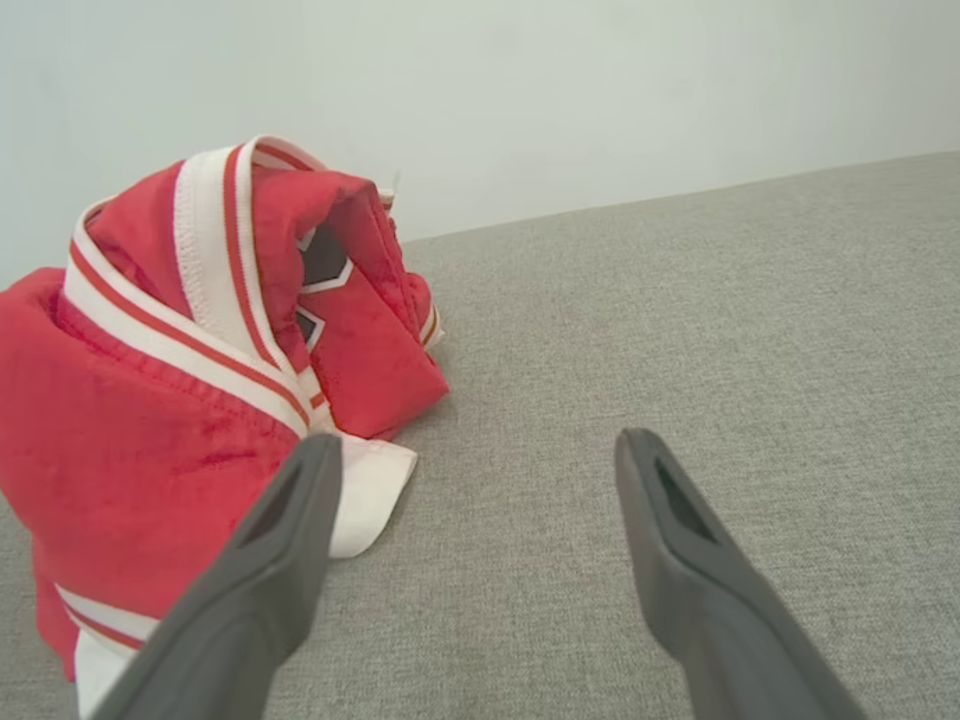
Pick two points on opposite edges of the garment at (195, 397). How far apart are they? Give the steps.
True span ≈ 14.4 cm
Endpoints: (13, 506), (406, 272)
Span in pixels = √((406 − 13)² + (506 − 272)²) = 457 px
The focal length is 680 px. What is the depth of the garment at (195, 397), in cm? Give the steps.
Depth = focal length × true span / span in pixels = 680 × 14.4 / 457 = 21.4 cm
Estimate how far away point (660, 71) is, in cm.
55.9
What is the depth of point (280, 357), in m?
0.217
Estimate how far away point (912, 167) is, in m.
0.421
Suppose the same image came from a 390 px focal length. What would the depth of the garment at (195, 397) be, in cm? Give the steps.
Depth = focal length × true span / span in pixels = 390 × 14.4 / 457 = 12.3 cm
